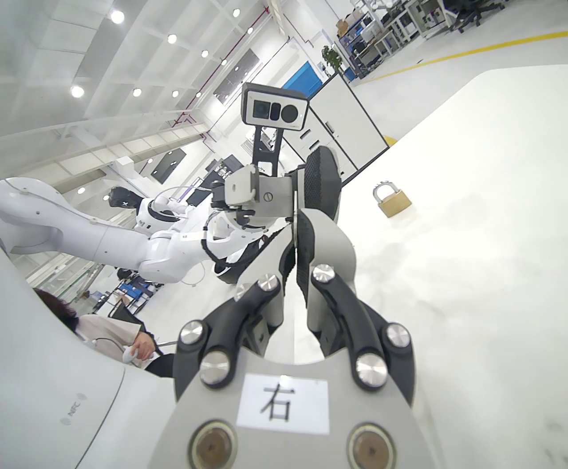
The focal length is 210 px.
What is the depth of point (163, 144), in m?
5.344
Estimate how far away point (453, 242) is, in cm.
24.4
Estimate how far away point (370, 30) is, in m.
4.524
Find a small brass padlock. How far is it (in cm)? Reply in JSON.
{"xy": [393, 204], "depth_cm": 34.1}
